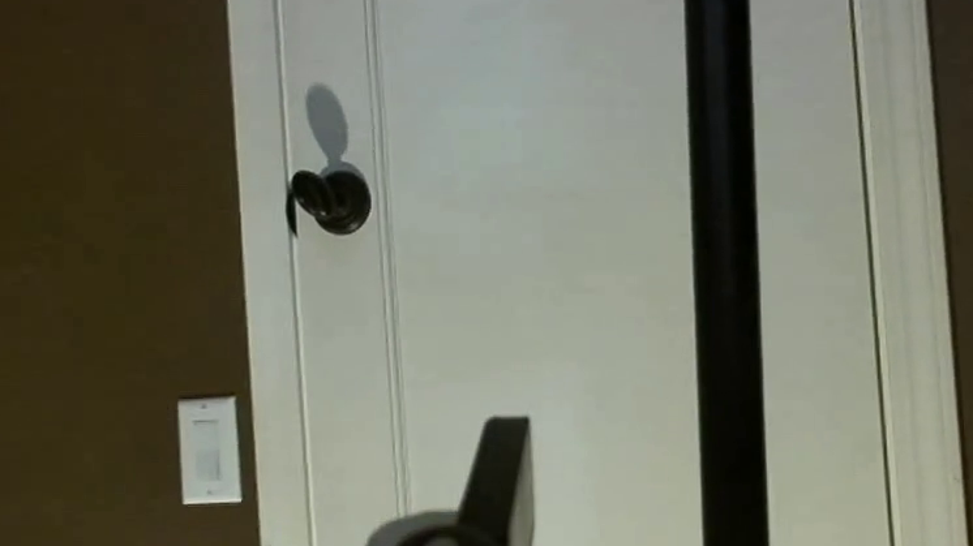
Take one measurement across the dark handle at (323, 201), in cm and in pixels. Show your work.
True span ≈ 8.4 cm
Edge pixels: (287, 201), (371, 201)
Apparent span = 371 − 287 = 84 px
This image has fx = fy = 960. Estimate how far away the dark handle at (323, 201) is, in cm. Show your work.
Depth = focal length × true span ÷ apparent span = 960 × 8.4 ÷ 84 = 96.0 cm
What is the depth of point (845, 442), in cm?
85.6
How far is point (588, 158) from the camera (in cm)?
93.6
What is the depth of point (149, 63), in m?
1.078
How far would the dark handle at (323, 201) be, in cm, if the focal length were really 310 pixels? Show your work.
Depth = focal length × true span ÷ apparent span = 310 × 8.4 ÷ 84 = 31.0 cm
